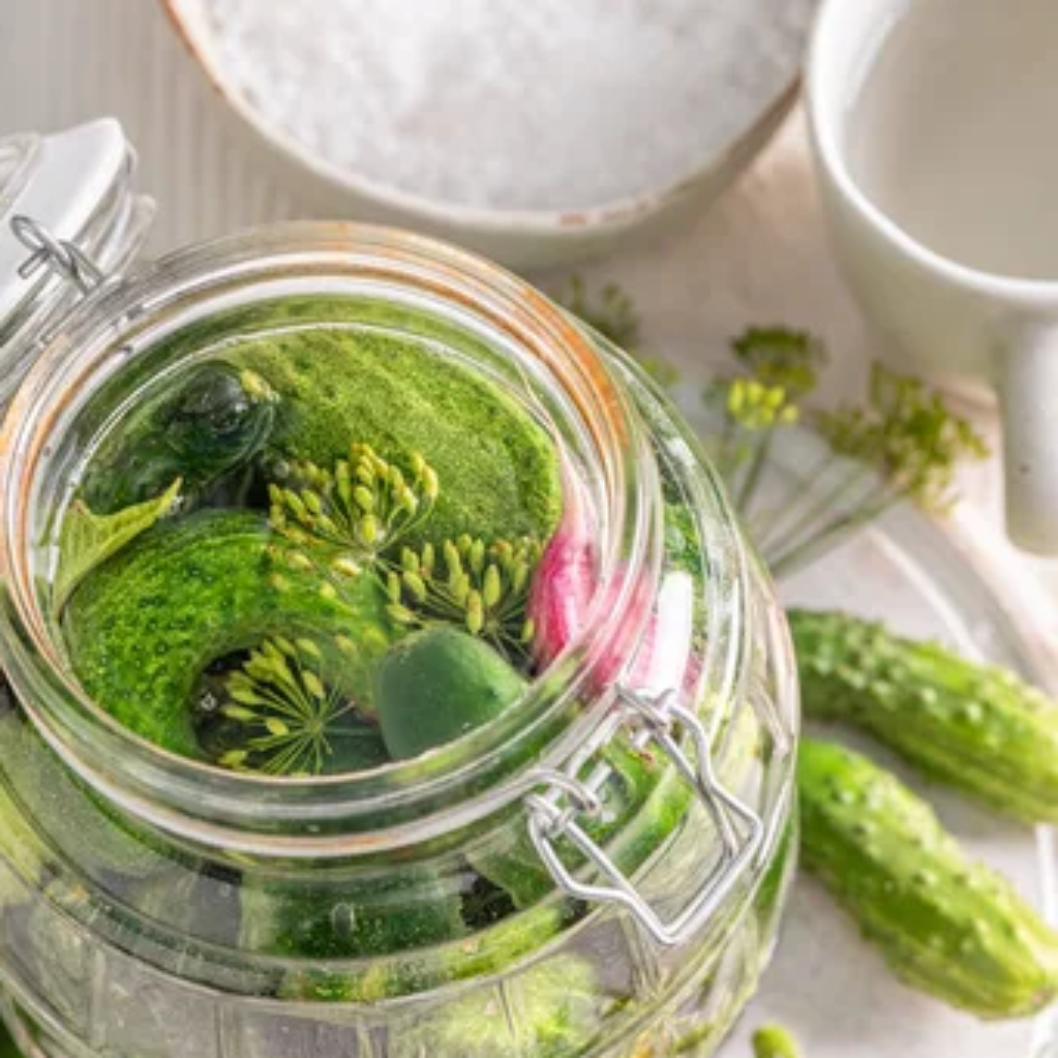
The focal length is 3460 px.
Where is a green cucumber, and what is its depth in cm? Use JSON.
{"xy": [414, 423], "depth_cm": 49.2}
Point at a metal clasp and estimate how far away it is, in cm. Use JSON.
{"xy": [584, 805], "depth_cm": 46.3}
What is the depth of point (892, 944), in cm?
59.7
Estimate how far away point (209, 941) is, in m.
0.480
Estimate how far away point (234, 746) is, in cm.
47.5
